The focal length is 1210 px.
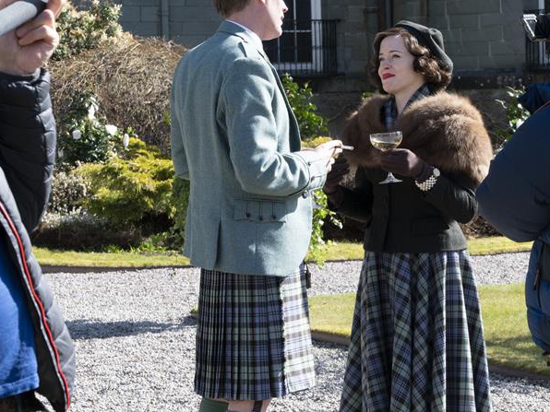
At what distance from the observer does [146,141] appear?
1497 cm

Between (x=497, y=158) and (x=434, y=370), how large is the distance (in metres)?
1.31

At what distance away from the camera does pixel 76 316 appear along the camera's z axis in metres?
9.42

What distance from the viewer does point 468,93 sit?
1775cm

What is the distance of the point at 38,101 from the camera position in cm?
263

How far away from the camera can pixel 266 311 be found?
4.14m

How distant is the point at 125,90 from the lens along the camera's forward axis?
14869mm

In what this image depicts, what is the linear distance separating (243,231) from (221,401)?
64 cm

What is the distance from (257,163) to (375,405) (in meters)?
1.17

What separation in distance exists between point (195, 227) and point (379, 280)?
2.66 ft

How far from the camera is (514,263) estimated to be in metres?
11.9

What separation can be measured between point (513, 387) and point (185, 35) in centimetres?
1217

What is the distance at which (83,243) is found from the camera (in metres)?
13.3

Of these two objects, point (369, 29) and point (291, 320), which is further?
point (369, 29)

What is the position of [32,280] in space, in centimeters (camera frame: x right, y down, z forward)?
(-49, 15, 252)

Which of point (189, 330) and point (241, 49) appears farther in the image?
point (189, 330)

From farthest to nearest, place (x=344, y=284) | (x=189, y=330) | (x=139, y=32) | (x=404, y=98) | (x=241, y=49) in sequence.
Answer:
(x=139, y=32)
(x=344, y=284)
(x=189, y=330)
(x=404, y=98)
(x=241, y=49)

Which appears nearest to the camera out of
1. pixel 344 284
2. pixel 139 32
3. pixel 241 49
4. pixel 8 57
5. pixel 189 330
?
pixel 8 57

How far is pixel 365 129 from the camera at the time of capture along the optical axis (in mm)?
4831

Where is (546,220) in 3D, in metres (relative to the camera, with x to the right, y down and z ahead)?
(0.77, 0.04, 3.41)

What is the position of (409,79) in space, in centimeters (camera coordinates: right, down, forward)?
(53, -50, 480)

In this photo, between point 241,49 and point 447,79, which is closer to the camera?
point 241,49

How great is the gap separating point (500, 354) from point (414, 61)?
3100 mm
